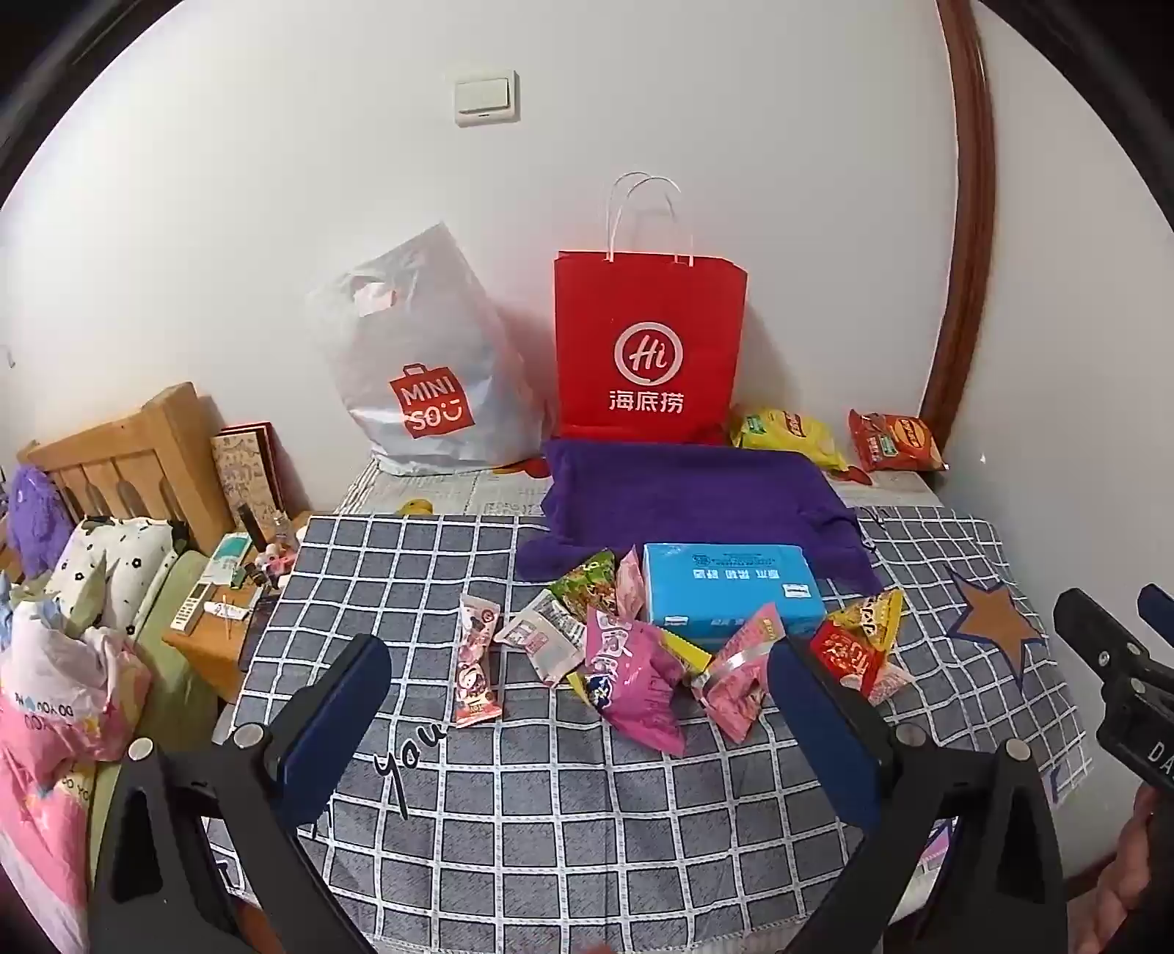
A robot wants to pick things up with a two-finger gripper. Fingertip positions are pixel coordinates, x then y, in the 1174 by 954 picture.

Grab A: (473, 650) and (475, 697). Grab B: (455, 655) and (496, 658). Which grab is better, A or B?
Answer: B

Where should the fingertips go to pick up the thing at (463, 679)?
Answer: [[448, 662], [503, 658]]

